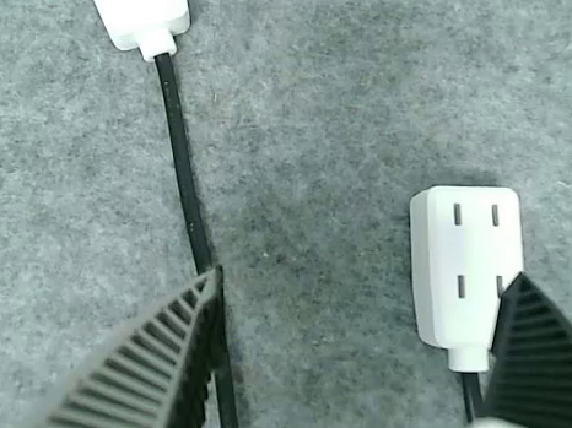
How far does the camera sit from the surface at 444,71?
about 7.5 inches

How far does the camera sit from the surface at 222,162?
about 7.2 inches

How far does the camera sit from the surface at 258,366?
about 7.1 inches

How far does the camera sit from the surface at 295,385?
about 7.2 inches

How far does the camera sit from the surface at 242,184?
about 7.2 inches

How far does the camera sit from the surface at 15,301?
about 6.9 inches

